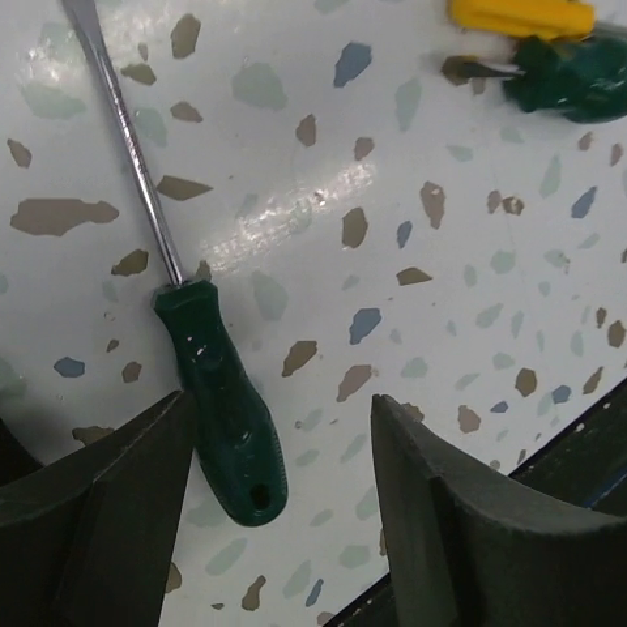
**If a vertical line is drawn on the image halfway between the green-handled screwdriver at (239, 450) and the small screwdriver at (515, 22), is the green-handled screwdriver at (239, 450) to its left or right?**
left

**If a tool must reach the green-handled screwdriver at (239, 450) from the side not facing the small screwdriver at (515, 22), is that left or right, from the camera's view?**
left

